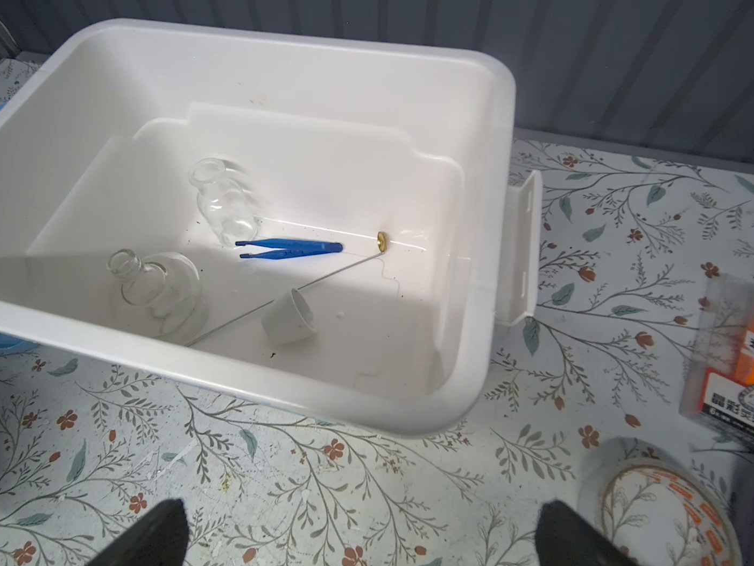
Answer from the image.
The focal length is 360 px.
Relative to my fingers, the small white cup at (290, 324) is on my left.
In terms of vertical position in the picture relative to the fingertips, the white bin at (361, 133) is further up.
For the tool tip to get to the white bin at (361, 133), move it 0.003 m right, 0.078 m up and 0.263 m forward.
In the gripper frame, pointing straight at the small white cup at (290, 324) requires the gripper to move down.
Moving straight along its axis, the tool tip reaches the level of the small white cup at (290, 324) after 0.220 m.
